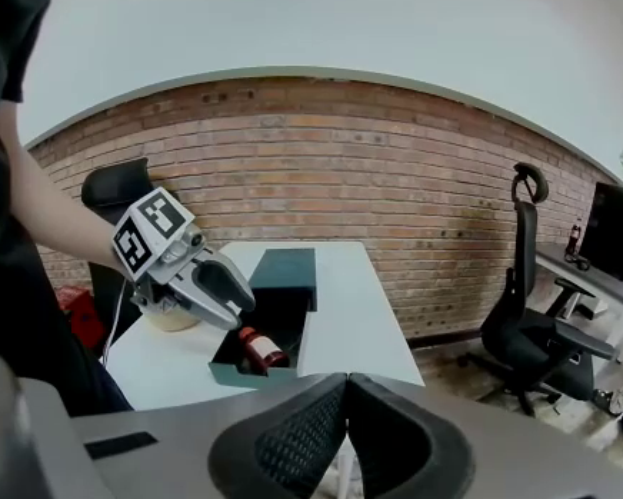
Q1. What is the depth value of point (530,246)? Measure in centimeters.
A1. Somewhere near 61.9 cm.

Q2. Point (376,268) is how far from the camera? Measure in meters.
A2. I'd say 1.076 m.

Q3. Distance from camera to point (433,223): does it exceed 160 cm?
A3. nope

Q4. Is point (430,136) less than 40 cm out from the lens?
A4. nope

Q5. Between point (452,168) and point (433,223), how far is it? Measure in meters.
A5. About 0.298 m, straight-line.

